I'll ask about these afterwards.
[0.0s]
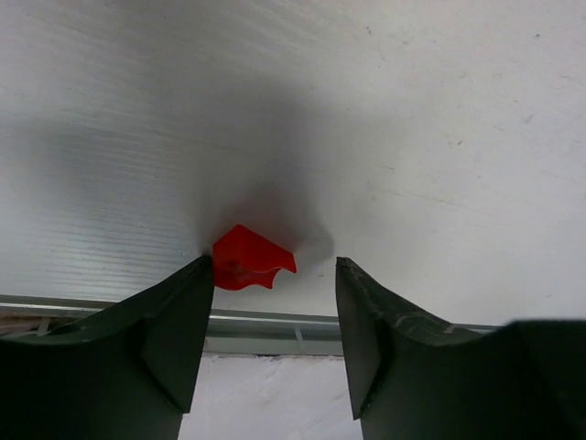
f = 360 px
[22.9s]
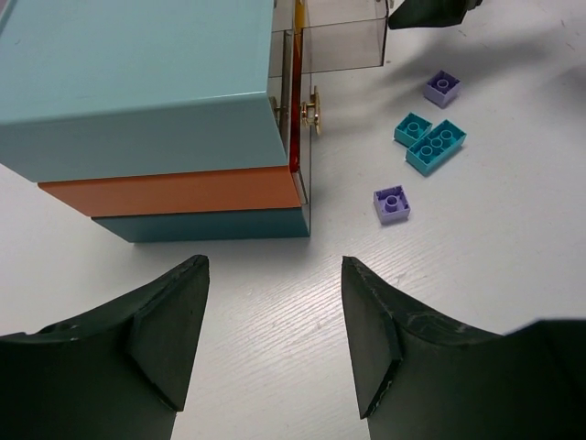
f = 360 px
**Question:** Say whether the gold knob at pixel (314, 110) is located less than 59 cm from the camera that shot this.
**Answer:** Yep

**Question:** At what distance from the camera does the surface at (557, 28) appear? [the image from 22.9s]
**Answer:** 47.8 cm

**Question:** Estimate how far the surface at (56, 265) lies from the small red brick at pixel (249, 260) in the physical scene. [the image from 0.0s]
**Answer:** 7.6 cm

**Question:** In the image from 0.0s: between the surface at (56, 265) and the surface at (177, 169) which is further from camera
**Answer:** The surface at (56, 265)

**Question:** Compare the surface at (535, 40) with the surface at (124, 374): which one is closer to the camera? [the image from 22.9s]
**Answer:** The surface at (124, 374)

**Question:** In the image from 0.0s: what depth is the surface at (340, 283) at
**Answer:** 13.6 cm

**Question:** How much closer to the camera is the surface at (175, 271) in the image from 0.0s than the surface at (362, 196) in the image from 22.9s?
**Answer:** 27.6 cm

